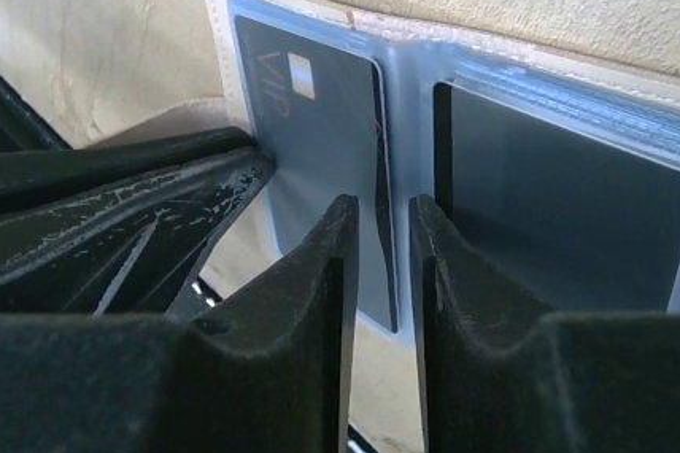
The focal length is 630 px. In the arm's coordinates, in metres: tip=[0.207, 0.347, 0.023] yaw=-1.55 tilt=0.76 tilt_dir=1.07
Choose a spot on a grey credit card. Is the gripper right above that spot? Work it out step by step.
Grey credit card: pixel (316, 107)
Where the gripper would land: (409, 188)
Error right in the image: about -0.031 m
Error up in the image: about 0.013 m
Image right, in the arm's axes = (cos(yaw), sin(yaw)) = (cos(-1.55), sin(-1.55)) = (0.021, -1.000)
Image up, in the arm's axes = (-sin(yaw), cos(yaw)) = (1.000, 0.021)
Move = error right * image right + error up * image up = -0.031 * (0.021, -1.000) + 0.013 * (1.000, 0.021) = (0.012, 0.031) m
Target = tip + move = (0.207, 0.347) + (0.012, 0.031) = (0.219, 0.378) m
Length of the move = sqrt(0.012^2 + 0.031^2) = 0.033 m
Lined up (within 0.02 m)? 0.033 >= 0.02, so no
